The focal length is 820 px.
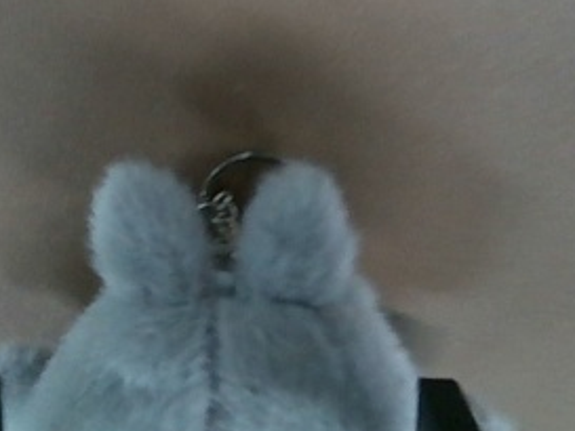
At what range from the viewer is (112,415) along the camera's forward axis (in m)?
0.150

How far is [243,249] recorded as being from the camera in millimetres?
159

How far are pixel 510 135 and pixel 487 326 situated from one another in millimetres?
56

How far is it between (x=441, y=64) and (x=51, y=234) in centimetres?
9.3

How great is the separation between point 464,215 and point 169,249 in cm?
6.6

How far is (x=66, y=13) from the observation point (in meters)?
0.147

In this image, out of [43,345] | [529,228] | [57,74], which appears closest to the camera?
[57,74]

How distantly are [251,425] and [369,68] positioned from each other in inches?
2.72

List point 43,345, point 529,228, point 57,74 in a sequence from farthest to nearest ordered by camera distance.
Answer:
point 43,345, point 529,228, point 57,74

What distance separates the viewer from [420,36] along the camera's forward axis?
0.150 meters

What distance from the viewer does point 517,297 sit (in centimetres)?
19.4

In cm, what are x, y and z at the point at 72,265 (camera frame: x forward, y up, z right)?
(18.9, -1.1, -4.9)

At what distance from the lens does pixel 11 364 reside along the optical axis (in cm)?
17.5

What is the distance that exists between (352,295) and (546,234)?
1.91 inches

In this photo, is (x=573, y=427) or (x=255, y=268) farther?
(x=573, y=427)

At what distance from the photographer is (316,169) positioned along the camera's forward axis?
0.155 m

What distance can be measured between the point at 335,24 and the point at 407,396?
73 millimetres

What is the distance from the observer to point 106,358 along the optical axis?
0.153 metres

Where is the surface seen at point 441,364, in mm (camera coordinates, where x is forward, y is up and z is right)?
(209, -37, 38)

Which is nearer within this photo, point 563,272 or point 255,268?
point 255,268

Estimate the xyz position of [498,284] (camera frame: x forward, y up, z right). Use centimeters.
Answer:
(19.1, -1.5, 4.8)

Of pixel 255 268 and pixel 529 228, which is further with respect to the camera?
pixel 529 228

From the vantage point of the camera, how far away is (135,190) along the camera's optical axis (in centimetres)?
14.8
